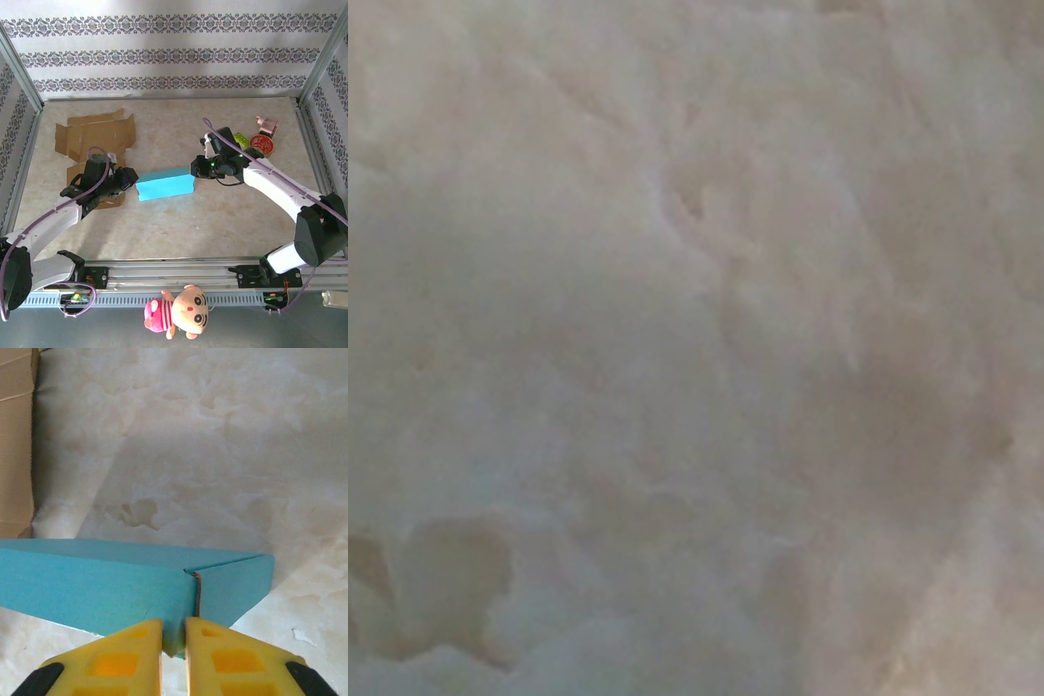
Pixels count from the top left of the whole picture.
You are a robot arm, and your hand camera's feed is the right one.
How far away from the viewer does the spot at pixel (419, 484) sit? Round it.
roughly 23 centimeters

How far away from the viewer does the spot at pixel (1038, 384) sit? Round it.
roughly 42 centimeters

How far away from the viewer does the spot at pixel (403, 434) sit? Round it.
roughly 23 centimeters

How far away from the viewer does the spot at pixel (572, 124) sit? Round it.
roughly 27 centimeters

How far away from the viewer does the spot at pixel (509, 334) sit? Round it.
roughly 25 centimeters

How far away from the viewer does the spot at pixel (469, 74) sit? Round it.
roughly 25 centimeters

